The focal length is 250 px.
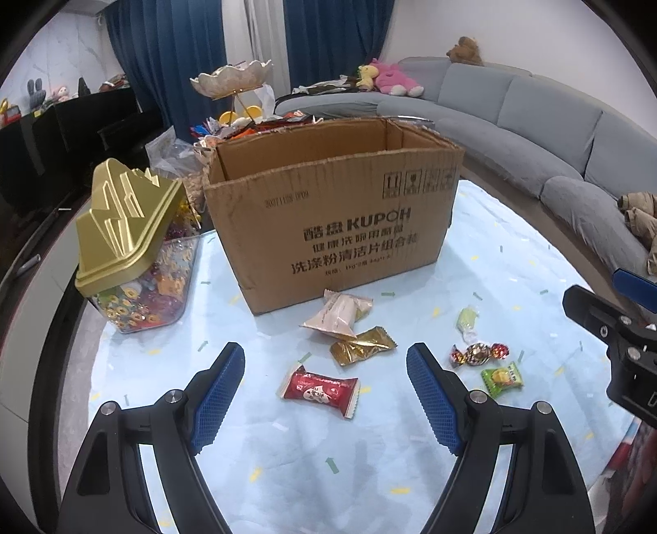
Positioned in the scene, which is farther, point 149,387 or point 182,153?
point 182,153

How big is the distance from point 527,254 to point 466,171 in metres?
0.972

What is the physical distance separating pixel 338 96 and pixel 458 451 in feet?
6.929

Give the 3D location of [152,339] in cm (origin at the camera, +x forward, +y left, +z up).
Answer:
(24.4, 20.6, -7.2)

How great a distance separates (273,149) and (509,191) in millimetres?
1019

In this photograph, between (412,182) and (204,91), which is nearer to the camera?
(412,182)

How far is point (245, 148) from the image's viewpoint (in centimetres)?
26.3

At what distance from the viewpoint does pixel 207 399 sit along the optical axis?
0.073m

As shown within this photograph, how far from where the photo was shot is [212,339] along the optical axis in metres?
0.244

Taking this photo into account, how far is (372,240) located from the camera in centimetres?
23.5

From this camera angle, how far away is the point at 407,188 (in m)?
0.203

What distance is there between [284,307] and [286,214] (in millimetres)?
115

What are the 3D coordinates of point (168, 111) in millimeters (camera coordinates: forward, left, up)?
(1666, 1510, 1611)

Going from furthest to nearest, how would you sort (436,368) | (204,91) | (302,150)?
(204,91) → (302,150) → (436,368)

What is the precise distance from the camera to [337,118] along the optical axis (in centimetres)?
159.3

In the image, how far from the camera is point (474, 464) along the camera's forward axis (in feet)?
0.144

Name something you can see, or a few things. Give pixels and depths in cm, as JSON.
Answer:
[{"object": "beige packet", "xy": [337, 314], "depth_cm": 21.9}, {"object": "red candy", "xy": [319, 387], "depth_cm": 18.8}, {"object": "bench", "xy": [288, 452], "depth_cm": 16.5}, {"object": "cardboard box", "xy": [329, 222], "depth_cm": 20.5}]

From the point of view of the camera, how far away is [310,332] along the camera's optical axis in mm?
245
